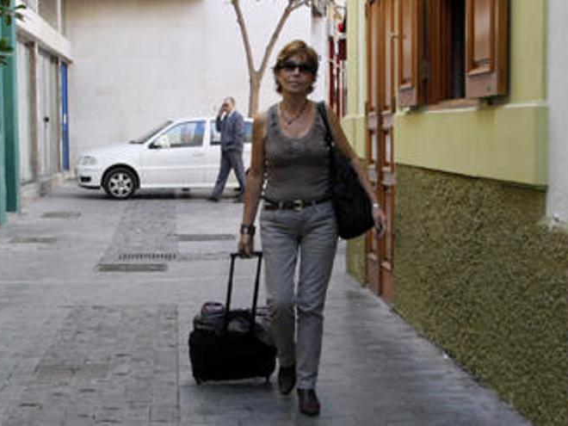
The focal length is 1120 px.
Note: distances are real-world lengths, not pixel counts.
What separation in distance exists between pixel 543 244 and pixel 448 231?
5.81ft

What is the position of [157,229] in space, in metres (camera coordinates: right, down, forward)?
(-1.76, 0.23, 15.67)

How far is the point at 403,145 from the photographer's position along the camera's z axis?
8.20 m

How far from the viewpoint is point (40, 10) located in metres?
25.7

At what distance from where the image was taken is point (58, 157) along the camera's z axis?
82.6 ft

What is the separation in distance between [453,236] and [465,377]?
859 mm

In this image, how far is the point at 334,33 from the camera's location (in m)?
26.3

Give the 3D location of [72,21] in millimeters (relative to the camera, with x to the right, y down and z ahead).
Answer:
(-5171, -4677, 27413)

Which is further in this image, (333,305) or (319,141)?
(333,305)

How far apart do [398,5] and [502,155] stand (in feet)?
9.59

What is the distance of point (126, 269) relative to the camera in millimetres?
11503

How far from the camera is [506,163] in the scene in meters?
5.61

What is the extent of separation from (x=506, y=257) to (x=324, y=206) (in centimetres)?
97

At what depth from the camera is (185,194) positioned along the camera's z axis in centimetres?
2194

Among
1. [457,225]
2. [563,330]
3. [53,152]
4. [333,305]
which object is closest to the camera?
[563,330]

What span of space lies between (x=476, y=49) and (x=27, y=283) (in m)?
5.75

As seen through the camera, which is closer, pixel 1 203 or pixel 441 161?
pixel 441 161

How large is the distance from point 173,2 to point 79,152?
4.36m

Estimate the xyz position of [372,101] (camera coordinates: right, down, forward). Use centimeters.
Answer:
(76, -96, 965)

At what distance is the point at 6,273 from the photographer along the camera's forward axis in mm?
11100

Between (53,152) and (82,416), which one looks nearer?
(82,416)

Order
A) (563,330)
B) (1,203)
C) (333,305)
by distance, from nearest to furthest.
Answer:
(563,330) < (333,305) < (1,203)

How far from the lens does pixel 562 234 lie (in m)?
4.92
